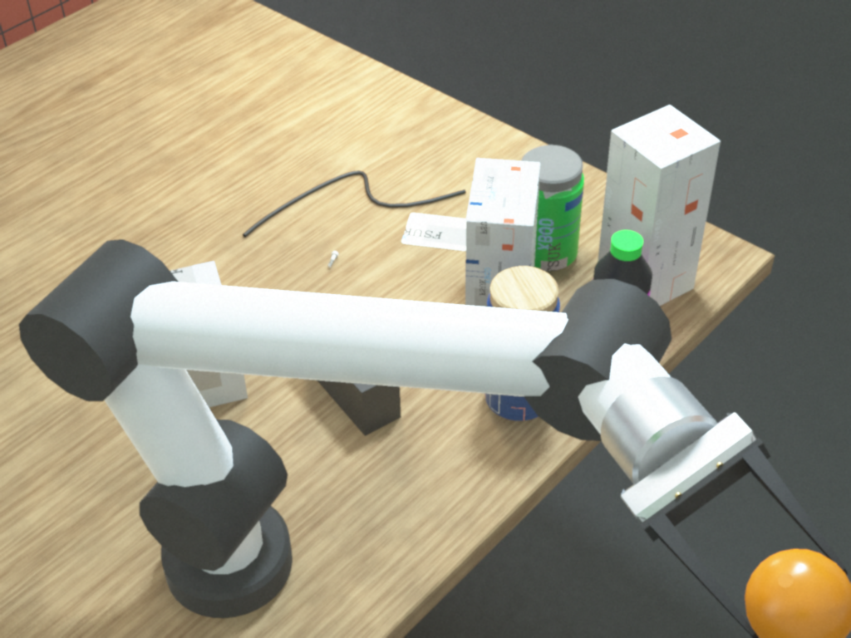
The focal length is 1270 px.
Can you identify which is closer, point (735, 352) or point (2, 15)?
point (2, 15)

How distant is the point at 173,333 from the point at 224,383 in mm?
317

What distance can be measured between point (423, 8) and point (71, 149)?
1.687m

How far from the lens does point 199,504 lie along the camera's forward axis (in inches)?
39.31

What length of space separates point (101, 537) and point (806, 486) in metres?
1.274

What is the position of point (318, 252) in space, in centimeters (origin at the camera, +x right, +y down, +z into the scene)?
(-11.9, -7.5, 142.3)

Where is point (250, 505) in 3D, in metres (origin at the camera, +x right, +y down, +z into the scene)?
(-0.141, 0.151, 1.029)

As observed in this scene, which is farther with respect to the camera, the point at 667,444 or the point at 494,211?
the point at 494,211

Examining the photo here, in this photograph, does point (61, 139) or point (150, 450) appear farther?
point (61, 139)

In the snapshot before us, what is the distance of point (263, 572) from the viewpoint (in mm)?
1078

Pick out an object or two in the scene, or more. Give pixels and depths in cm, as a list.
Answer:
- box (499, 223): 121.3 cm

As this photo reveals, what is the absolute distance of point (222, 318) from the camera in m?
0.932

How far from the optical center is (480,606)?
1893mm

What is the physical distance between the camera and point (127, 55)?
1.716m

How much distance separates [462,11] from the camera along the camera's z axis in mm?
3092

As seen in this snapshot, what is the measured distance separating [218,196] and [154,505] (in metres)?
0.564

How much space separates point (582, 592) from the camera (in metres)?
1.908

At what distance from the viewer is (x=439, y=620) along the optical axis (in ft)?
6.162
